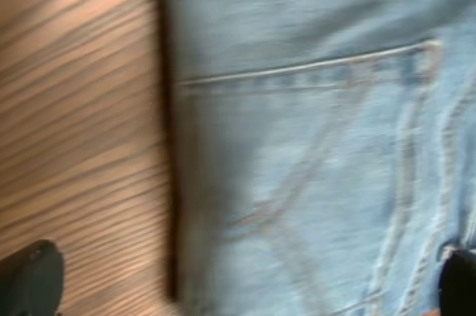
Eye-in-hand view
Prompt: Robot, how far are your fingertips from the jeans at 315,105, in meters? A rough figure will do.
Response: 0.11

Prompt: For alignment with the pocket at 301,132, is a rightward move of the end effector required? Return a boolean.
Response: True

Prompt: What's the forward offset of the pocket at 301,132 from the fingertips along the tool axis, in meters? A rough figure will do.
Response: 0.10

